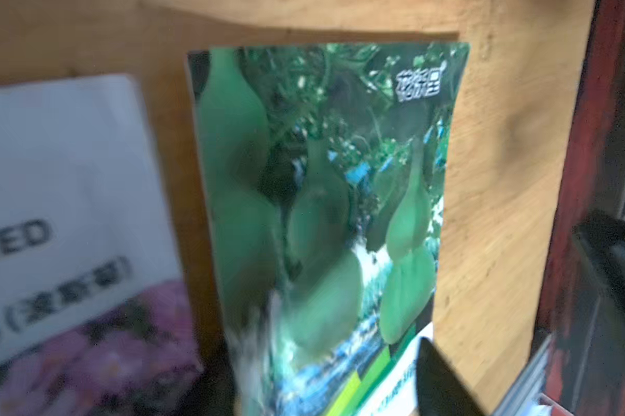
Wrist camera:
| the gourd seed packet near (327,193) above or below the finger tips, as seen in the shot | above |
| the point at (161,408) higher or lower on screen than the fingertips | lower |
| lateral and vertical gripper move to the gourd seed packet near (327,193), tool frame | right 0.2 cm and up 3.4 cm |
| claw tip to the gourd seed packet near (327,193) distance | 4.1 cm |
